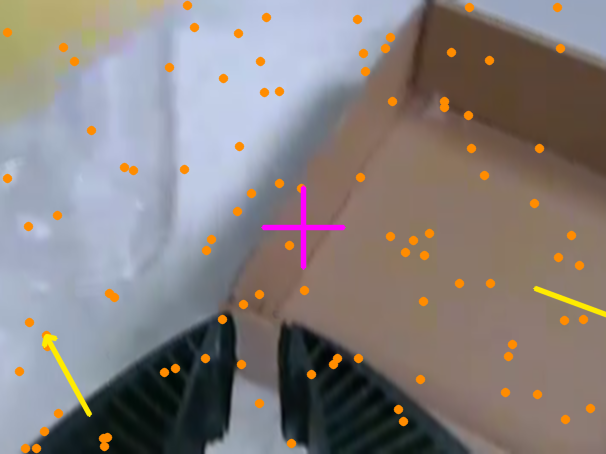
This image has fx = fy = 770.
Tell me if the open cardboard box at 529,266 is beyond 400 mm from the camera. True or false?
false
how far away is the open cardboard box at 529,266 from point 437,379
about 62 mm
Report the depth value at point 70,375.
about 283 mm
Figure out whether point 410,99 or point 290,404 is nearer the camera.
point 290,404
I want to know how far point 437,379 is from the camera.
about 278 mm
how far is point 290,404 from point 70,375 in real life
about 184 mm
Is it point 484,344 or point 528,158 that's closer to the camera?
point 484,344
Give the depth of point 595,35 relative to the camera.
about 373 mm
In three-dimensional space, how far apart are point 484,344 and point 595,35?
about 176 mm
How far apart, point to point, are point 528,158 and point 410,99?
about 57 mm
